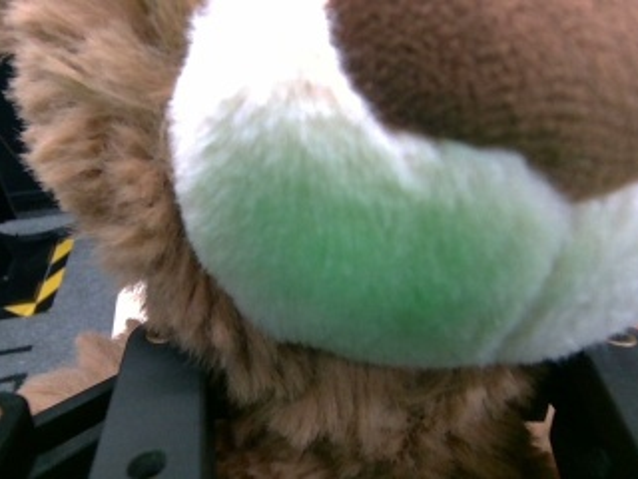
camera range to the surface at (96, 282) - 1.369 m
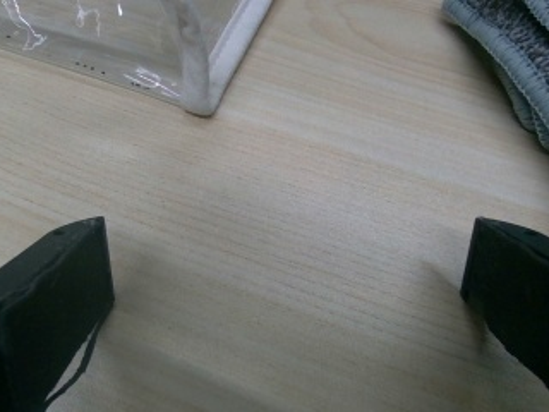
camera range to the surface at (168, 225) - 0.105 m
